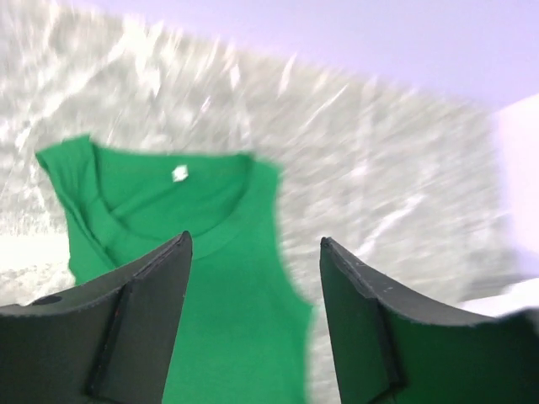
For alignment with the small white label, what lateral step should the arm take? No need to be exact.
Left: 0.09 m.
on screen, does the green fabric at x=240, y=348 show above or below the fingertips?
Below.
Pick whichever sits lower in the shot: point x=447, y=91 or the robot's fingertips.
The robot's fingertips.
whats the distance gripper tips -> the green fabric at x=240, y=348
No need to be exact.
Approximately 0.26 m.
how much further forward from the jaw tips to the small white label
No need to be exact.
Approximately 0.18 m.
